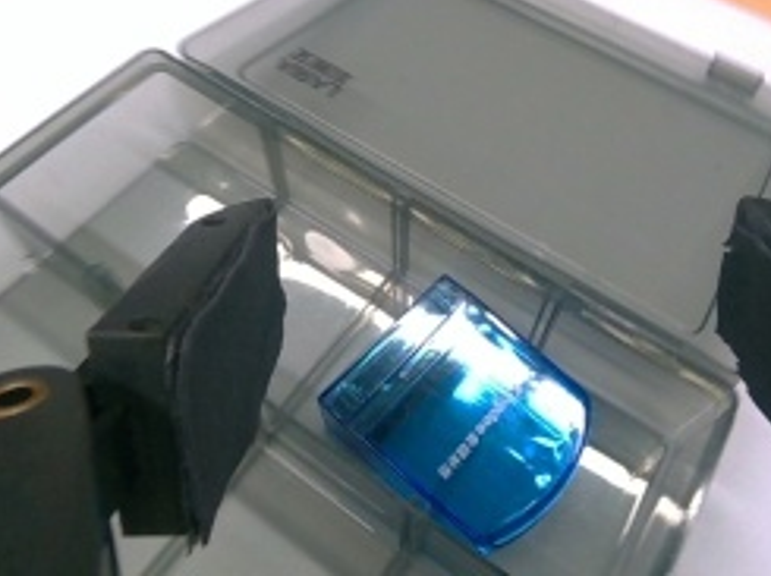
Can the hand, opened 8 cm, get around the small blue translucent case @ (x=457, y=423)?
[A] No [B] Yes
B
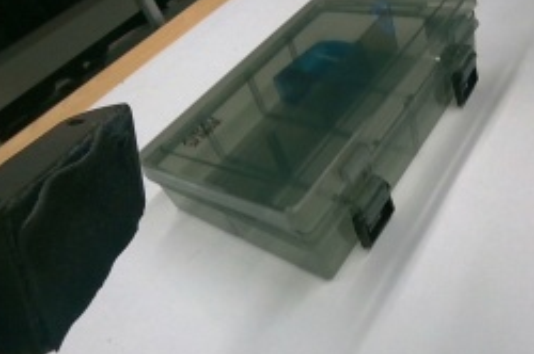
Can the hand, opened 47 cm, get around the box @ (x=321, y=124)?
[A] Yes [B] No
A
